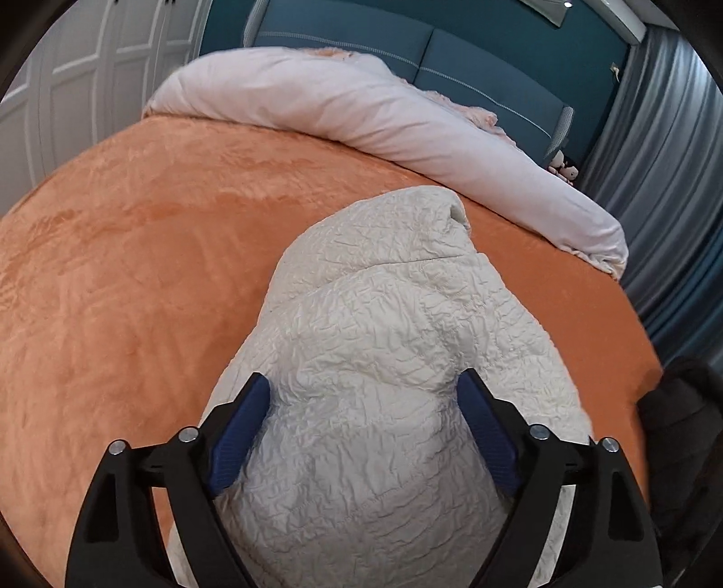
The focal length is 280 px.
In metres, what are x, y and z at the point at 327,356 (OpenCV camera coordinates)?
(-0.015, 0.021, 0.116)

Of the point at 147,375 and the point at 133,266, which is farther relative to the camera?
the point at 133,266

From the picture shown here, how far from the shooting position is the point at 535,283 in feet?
1.451

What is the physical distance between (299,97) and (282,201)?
371 mm

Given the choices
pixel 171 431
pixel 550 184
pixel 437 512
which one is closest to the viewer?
pixel 437 512

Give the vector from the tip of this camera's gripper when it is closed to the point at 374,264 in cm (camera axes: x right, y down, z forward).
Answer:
(0.6, -5.6, 1.3)

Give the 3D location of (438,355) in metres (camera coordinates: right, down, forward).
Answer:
(0.032, 0.022, 0.118)

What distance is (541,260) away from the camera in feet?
1.744

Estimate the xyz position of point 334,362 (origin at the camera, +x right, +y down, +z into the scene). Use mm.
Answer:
(-12, 24, 115)

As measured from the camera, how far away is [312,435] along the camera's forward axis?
0.100 m

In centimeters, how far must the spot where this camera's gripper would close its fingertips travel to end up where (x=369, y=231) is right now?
8.2

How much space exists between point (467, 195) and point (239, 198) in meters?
0.504

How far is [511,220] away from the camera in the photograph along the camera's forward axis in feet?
2.030

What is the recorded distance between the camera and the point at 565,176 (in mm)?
1383

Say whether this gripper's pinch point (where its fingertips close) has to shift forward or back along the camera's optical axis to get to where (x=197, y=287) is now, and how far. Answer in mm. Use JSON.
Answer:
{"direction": "forward", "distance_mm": 96}

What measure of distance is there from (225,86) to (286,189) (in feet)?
1.509

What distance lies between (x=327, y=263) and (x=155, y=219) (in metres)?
0.275

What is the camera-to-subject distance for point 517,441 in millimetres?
68

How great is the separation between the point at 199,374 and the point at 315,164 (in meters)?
0.441

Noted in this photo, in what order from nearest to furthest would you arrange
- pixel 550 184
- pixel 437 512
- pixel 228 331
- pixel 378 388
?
pixel 437 512 < pixel 378 388 < pixel 228 331 < pixel 550 184

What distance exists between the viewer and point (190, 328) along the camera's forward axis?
0.200 meters

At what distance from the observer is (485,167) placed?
542 millimetres

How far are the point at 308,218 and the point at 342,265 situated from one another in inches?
8.93

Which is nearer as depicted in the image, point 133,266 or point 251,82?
point 133,266

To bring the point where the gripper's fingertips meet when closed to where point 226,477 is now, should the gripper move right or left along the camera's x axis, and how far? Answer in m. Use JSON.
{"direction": "left", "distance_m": 0.041}

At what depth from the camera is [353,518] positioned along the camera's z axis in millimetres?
81

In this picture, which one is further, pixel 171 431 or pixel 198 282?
pixel 198 282
